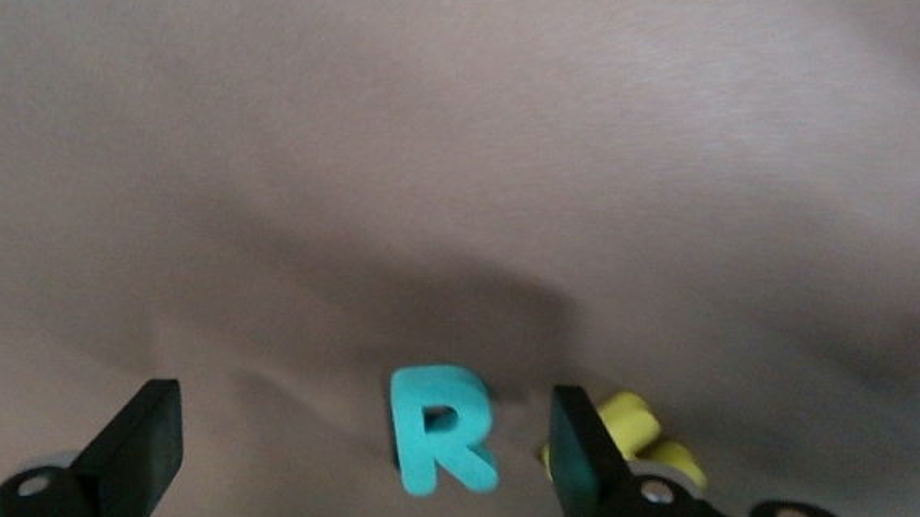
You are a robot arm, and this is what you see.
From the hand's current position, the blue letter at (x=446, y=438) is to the right.
